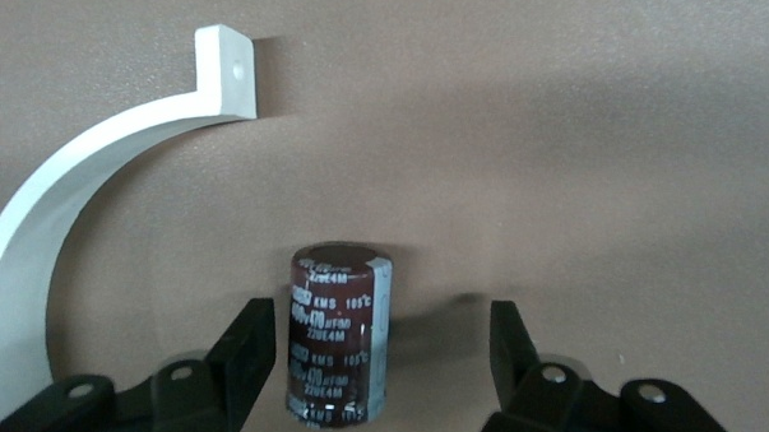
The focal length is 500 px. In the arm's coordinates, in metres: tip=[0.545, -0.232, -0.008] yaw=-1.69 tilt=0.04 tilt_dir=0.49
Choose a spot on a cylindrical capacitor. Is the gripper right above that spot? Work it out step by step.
Cylindrical capacitor: at (341, 279)
Where the gripper would land: (381, 337)
Offset right in the image ≈ -0.008 m
Offset up in the image ≈ 0.028 m
Image right, in the arm's axes = (cos(yaw), sin(yaw)) = (cos(-1.69), sin(-1.69)) = (-0.119, -0.993)
Image up, in the arm's axes = (-sin(yaw), cos(yaw)) = (0.993, -0.119)
Move = offset right × image right + offset up × image up = -0.008 × (-0.119, -0.993) + 0.028 × (0.993, -0.119) = (0.029, 0.005) m
Goal = tip + move = (0.545, -0.232) + (0.029, 0.005) = (0.574, -0.227) m
Length of the move = √(0.029² + 0.005²) = 0.029 m
Lined up (within 0.02 m)? 0.029 ≥ 0.02, so no
